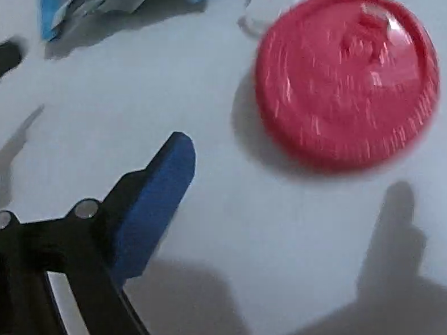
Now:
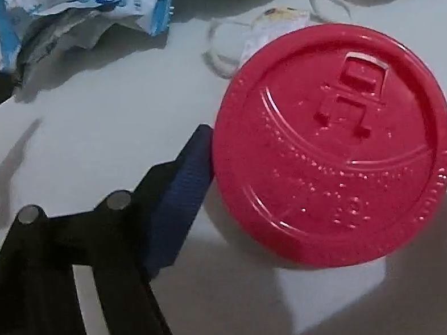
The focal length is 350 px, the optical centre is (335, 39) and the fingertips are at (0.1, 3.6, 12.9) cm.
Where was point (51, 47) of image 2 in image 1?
[98, 5]
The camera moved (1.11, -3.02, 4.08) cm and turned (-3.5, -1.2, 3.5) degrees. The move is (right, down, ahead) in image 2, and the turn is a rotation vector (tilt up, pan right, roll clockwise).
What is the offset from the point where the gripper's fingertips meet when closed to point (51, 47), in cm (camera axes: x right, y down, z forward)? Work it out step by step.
Same point in image 1: (98, 5)
Lens distortion: too large to triangulate
Estimated depth ≈ 15.4 cm
Right of the camera ≈ -16.6 cm
Down from the camera ≈ 0.5 cm
From the fingertips = (right, down, depth) - fingertips = (-16.6, 0.5, 15.4) - (0.1, 3.6, 12.9) = (-16.7, -3.1, 2.5) cm
Between the fingers? no
